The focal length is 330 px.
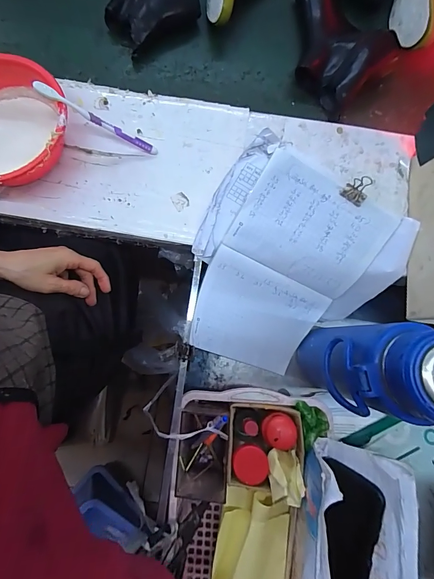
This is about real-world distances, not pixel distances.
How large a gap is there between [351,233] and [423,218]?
0.098 meters

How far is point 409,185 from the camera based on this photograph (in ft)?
1.706

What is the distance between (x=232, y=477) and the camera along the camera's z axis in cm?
48.5

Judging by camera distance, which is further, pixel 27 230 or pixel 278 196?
pixel 27 230

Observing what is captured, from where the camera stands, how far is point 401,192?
1.706 feet

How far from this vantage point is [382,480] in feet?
1.465

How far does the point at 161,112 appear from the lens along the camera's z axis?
1.631 ft

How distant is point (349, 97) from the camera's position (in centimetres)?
53.8

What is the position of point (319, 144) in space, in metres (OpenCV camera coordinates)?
(0.164, -0.236, 0.515)

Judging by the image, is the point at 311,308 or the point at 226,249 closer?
the point at 226,249

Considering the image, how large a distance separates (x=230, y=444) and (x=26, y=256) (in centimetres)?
38.0

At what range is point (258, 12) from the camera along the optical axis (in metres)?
0.568

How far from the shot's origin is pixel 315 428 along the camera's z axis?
1.632 feet

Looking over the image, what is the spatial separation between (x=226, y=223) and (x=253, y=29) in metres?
0.402

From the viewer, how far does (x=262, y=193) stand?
0.461m

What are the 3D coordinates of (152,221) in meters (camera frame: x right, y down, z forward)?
(-0.098, -0.105, 0.481)

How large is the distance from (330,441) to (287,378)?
0.376 feet

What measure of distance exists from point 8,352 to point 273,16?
70.1cm

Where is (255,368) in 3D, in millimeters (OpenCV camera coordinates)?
(63, 129, 583)

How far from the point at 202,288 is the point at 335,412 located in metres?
0.303
